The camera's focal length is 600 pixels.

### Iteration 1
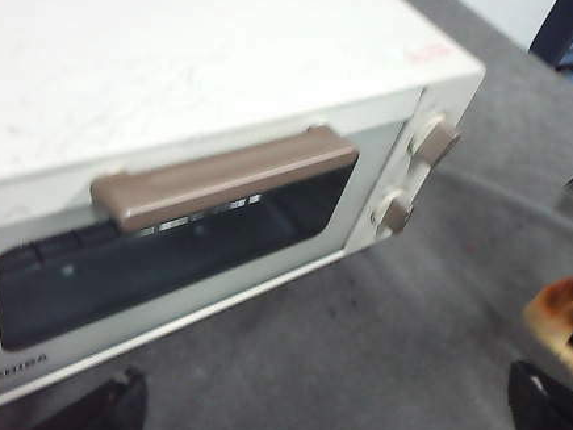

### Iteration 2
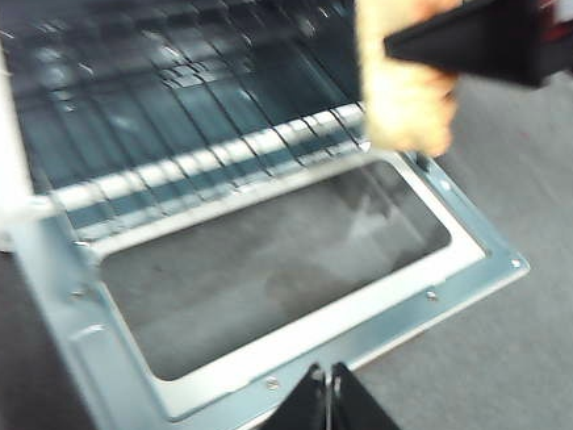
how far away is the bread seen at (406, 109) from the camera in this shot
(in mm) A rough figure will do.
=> Somewhere near 321 mm.
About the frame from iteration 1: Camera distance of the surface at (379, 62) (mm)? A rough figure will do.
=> Somewhere near 367 mm.
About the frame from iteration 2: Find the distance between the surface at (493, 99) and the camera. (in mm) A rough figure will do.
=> 585 mm from the camera.
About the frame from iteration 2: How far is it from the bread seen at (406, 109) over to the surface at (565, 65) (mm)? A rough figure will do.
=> It comes to 83 mm.
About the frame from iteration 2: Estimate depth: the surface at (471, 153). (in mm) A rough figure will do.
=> It's about 529 mm away.
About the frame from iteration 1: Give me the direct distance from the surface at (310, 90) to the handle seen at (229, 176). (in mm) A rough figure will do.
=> I'd say 78 mm.
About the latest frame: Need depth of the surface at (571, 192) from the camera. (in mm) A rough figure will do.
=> Looks like 524 mm.
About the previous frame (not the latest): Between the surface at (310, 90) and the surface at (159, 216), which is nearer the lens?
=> The surface at (159, 216) sits closer.
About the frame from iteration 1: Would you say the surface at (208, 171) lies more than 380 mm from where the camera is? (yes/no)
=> no
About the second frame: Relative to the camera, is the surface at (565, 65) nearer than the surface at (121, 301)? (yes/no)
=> yes
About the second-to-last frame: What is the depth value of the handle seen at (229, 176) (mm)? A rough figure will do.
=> 278 mm from the camera.
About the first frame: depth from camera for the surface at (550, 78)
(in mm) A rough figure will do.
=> Around 928 mm.
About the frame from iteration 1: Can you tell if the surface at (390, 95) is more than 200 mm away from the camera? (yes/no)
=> yes
